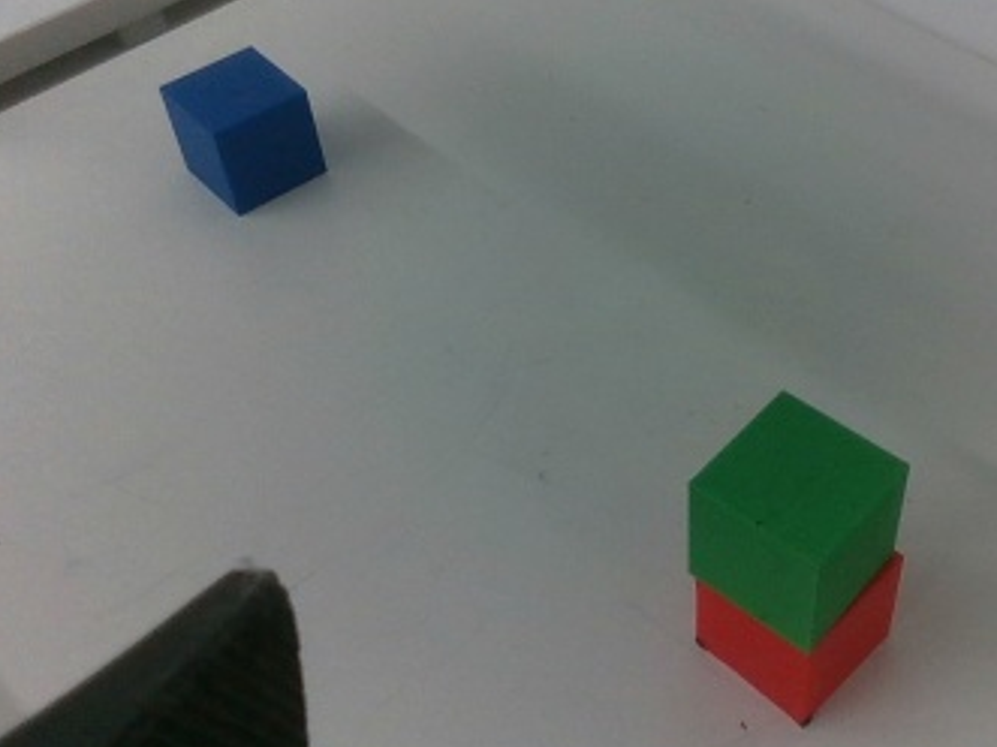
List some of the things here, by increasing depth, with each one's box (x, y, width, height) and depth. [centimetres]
green cube: [690, 392, 220, 259]; 40.7 cm
red cube: [696, 554, 208, 172]; 45.6 cm
blue cube: [160, 48, 165, 166]; 62.3 cm

